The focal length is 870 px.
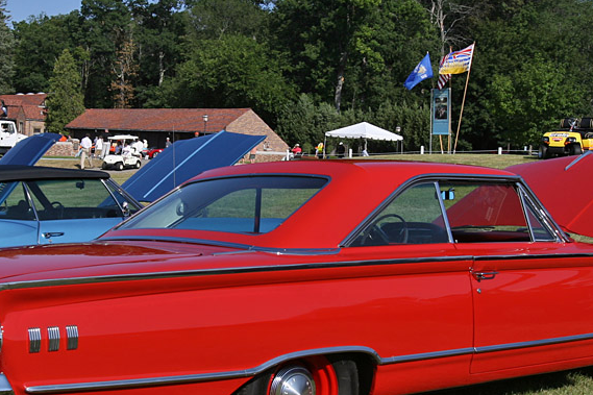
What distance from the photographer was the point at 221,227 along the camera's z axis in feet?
15.0

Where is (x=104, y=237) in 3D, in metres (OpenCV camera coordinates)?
(-1.09, 0.22, 4.89)

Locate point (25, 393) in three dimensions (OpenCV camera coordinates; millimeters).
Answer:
(-1006, 728, 3188)

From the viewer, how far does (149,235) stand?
15.4 ft

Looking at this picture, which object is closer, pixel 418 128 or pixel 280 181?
pixel 280 181

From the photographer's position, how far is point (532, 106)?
5858 centimetres

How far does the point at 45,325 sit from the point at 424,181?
7.43 ft

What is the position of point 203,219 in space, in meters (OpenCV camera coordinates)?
(-0.50, 0.12, 4.68)

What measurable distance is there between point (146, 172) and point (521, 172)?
18.2 ft

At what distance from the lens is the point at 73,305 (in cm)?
328

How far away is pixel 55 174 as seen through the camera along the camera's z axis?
23.9 ft

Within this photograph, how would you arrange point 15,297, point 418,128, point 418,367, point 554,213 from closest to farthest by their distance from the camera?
1. point 15,297
2. point 418,367
3. point 554,213
4. point 418,128

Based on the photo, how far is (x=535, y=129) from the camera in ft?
193

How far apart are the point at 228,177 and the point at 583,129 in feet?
16.8

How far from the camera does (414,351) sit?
13.9 feet

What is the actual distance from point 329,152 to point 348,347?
57918 mm

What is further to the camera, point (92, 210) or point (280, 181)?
point (92, 210)

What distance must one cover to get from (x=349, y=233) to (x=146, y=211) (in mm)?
1455

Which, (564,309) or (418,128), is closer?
(564,309)

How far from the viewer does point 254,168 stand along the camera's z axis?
4.83 metres

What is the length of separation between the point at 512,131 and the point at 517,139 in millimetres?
745

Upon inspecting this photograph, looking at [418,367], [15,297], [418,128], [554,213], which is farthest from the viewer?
[418,128]

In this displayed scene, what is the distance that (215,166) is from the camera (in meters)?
10.8
